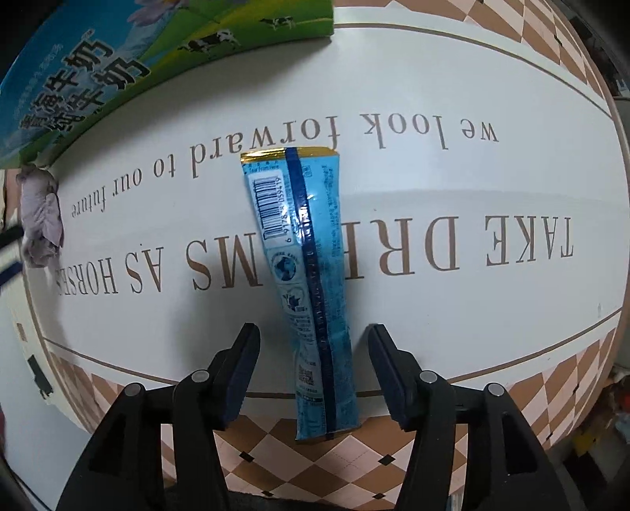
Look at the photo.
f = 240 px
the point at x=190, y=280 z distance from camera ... 5 inches
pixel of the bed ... no bed in view
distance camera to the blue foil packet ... 4 inches
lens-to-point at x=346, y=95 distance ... 4 inches
